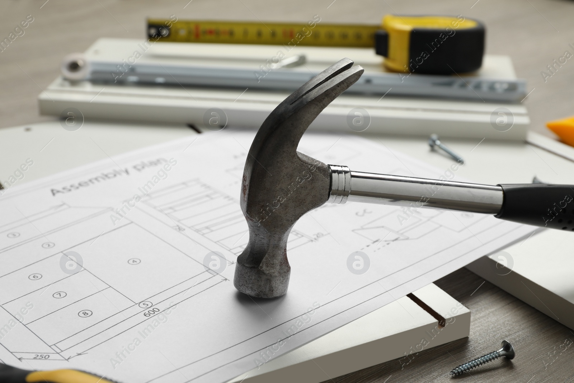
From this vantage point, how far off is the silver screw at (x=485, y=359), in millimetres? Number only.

360

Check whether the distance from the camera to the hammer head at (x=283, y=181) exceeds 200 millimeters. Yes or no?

Yes.

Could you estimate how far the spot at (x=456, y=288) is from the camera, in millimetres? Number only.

406

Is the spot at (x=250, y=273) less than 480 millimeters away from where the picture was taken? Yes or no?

Yes.

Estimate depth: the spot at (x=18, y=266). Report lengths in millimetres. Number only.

399

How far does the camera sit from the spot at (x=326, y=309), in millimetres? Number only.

379

